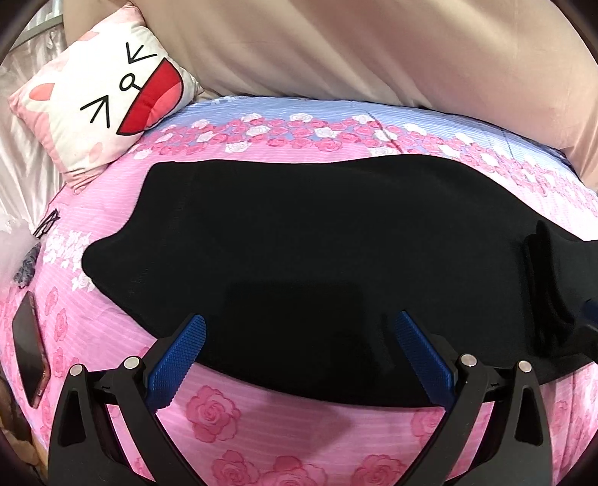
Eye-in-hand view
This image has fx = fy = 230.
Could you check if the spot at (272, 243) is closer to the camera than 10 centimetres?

no

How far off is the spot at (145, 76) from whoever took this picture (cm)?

28.9 centimetres

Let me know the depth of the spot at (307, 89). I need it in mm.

384 millimetres

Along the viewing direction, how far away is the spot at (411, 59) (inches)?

10.0 inches

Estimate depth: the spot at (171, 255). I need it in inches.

6.5 inches

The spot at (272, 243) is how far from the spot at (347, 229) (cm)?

5.7 centimetres

